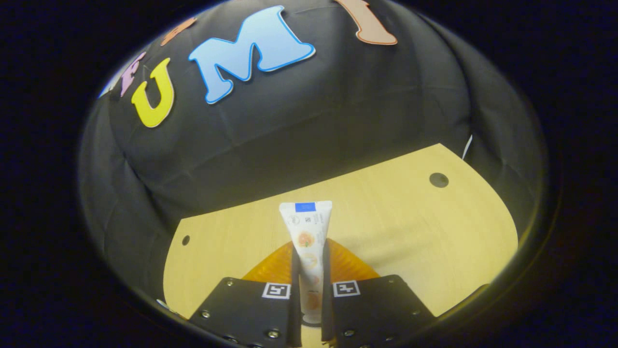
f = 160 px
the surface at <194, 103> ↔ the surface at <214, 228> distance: 50.6 centimeters
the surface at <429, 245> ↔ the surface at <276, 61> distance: 60.7 centimeters
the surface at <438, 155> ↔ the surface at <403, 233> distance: 33.8 centimeters
